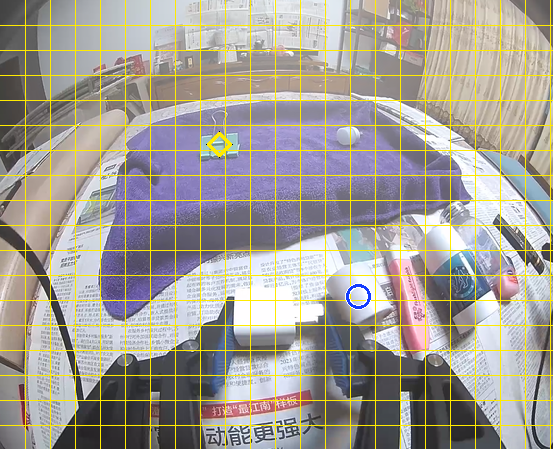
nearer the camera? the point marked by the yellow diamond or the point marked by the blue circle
point marked by the blue circle
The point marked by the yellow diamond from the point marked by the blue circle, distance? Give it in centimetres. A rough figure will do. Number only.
20
